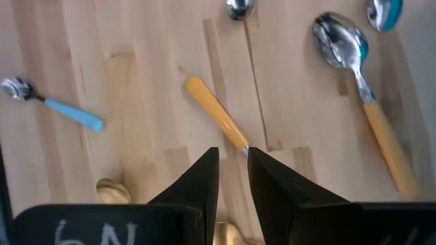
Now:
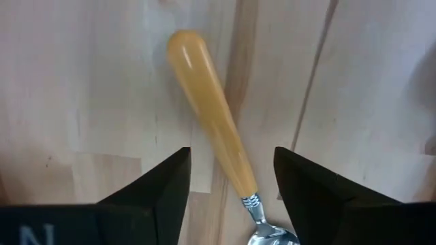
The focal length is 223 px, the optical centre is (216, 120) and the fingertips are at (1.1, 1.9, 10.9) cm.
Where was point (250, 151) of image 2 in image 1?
[239, 124]
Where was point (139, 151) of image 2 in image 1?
[184, 142]
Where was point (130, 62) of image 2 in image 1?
[174, 98]
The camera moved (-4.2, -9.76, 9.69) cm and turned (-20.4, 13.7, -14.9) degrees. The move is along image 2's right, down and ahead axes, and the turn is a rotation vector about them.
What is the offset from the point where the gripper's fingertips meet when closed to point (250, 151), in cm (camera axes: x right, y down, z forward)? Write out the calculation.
Same point in image 1: (239, 124)
Lens distortion: small
With the camera's turn undone = (239, 124) rotated by (20.4, -13.7, 14.9) degrees = (194, 41)
Parallax in y = 41 - 151 = -110 px
Pixels from centre = 41 - 120 = -79 px
Depth = (focal length * move down - pixels from centre * move ahead) / parallax = (223 * (-9.76) - (-79) * 9.69) / (-110) = (-2176.48 - (-765.51)) / (-110) = -1410.97 / (-110) = 12.8 cm
Right of the camera = (x - centre x) * depth / focal length = (250 - 216) * 12.8 / 223 = 2.0 cm
Down from the camera = (y - centre y) * depth / focal length = (151 - 120) * 12.8 / 223 = 1.8 cm
From the fingertips = (right, down, depth) - fingertips = (2.0, 1.8, 12.8) - (1.1, 1.9, 10.9) = (0.9, -0.1, 1.9) cm
Between the fingers? no
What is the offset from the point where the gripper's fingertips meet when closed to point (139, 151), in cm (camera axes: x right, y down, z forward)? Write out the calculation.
Same point in image 1: (184, 142)
Lens distortion: small
With the camera's turn undone = (184, 142) rotated by (20.4, -13.7, 14.9) degrees = (130, 43)
Parallax in y = 43 - 151 = -108 px
Pixels from centre = 43 - 120 = -77 px
Depth = (focal length * move down - pixels from centre * move ahead) / parallax = (223 * (-9.76) - (-77) * 9.69) / (-108) = (-2176.48 - (-746.13)) / (-108) = -1430.35 / (-108) = 13.2 cm
Right of the camera = (x - centre x) * depth / focal length = (139 - 216) * 13.2 / 223 = -4.6 cm
Down from the camera = (y - centre y) * depth / focal length = (151 - 120) * 13.2 / 223 = 1.8 cm
From the fingertips = (right, down, depth) - fingertips = (-4.6, 1.8, 13.2) - (1.1, 1.9, 10.9) = (-5.7, -0.1, 2.3) cm
Between the fingers? no
